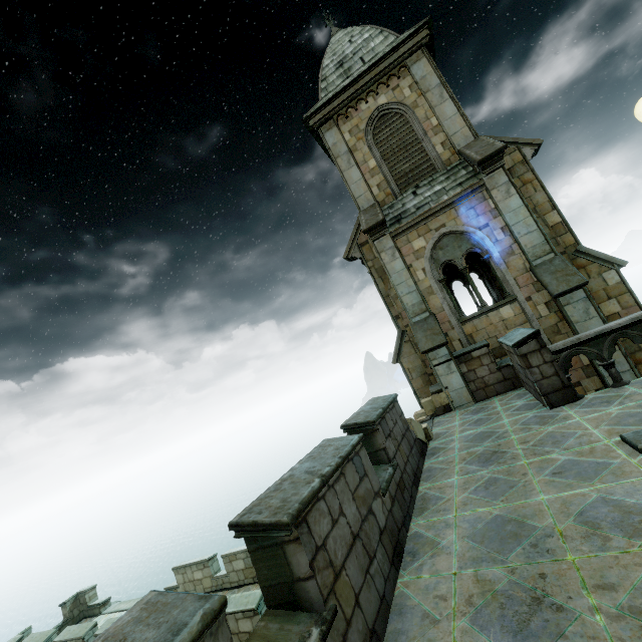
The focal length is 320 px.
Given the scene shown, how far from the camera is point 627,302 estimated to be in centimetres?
995

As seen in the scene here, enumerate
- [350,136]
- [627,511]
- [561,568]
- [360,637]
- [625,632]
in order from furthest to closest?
[350,136]
[627,511]
[561,568]
[360,637]
[625,632]

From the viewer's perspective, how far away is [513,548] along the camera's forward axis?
12.1 feet

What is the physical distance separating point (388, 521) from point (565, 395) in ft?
17.3

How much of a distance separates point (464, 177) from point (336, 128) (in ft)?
19.8

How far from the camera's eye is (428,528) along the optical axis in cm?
479

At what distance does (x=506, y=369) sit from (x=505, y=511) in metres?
6.72

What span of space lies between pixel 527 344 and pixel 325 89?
13.9 metres

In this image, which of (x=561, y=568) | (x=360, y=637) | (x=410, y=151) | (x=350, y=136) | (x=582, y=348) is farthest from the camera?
(x=350, y=136)

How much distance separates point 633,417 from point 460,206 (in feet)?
26.5

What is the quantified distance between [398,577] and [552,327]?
924 centimetres

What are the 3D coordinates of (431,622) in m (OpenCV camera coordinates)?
(1.10, 3.00, 3.19)

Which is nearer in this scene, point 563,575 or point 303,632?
point 303,632

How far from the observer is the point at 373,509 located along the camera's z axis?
14.1 feet

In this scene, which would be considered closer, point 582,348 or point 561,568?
point 561,568

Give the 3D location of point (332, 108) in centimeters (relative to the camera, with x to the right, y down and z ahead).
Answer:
(49, -897, 1358)

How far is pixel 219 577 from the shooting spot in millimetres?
14406

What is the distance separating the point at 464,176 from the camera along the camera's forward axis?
11.2 metres

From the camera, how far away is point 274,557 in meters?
2.93

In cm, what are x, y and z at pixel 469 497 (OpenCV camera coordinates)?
(238, 281, 513)

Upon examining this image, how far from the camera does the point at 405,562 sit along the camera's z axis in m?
4.25

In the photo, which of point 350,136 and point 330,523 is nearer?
point 330,523

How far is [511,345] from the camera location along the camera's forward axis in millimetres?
7473
